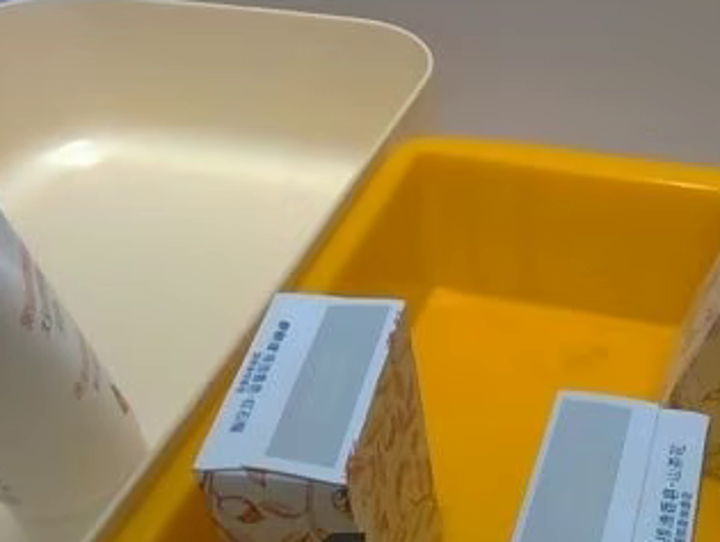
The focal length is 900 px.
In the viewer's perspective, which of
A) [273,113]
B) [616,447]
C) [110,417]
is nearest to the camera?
[616,447]

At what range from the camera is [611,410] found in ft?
0.63

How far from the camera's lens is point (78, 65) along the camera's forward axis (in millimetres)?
514

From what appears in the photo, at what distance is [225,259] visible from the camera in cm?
44.0

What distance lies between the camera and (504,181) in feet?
1.14

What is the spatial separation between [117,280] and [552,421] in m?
0.29

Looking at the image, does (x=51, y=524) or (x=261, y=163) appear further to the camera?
(x=261, y=163)

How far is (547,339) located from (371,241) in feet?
0.29

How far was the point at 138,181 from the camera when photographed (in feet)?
1.65

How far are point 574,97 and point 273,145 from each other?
15.9cm

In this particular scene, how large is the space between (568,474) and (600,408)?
0.02 meters

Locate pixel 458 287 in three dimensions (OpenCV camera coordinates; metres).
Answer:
(0.042, 0.007, 0.386)

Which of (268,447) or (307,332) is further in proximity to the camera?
(307,332)

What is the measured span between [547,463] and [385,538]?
0.06m

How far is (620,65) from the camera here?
16.87 inches

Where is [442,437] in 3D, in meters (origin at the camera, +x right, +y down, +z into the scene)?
(0.031, 0.062, 0.331)

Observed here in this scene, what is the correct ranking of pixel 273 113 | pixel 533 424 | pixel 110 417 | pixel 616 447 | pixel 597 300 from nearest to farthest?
pixel 616 447
pixel 110 417
pixel 533 424
pixel 597 300
pixel 273 113

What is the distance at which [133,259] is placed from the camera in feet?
1.48

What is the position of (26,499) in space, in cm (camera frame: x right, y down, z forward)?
(-10.0, 7.0, 28.2)

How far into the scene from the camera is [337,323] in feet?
0.75

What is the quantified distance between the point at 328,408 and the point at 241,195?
28.9 cm

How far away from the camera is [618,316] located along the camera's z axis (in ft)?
1.18

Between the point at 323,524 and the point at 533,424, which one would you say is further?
the point at 533,424
